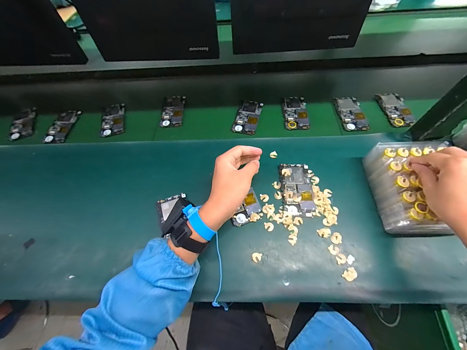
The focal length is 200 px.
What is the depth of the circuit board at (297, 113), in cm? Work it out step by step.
Edge pixels: (294, 96), (294, 130)
True size ~ 9.3 cm
Size in the image = 130 - 96 = 34 px
Depth = focal length * true size / size in the image = 200 * 9.3 / 34 = 54.7 cm
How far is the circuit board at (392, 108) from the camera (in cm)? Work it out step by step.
Edge pixels: (386, 93), (405, 126)
True size ~ 10.6 cm
Size in the image = sqrt((405 - 386)**2 + (126 - 93)**2) = 38 px
Depth = focal length * true size / size in the image = 200 * 10.6 / 38 = 55.8 cm
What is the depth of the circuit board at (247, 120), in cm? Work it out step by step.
Edge pixels: (251, 101), (241, 133)
True size ~ 9.6 cm
Size in the image = sqrt((251 - 241)**2 + (133 - 101)**2) = 34 px
Depth = focal length * true size / size in the image = 200 * 9.6 / 34 = 56.5 cm
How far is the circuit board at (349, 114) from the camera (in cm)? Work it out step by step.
Edge pixels: (344, 97), (358, 131)
True size ~ 10.1 cm
Size in the image = sqrt((358 - 344)**2 + (131 - 97)**2) = 37 px
Depth = focal length * true size / size in the image = 200 * 10.1 / 37 = 54.6 cm
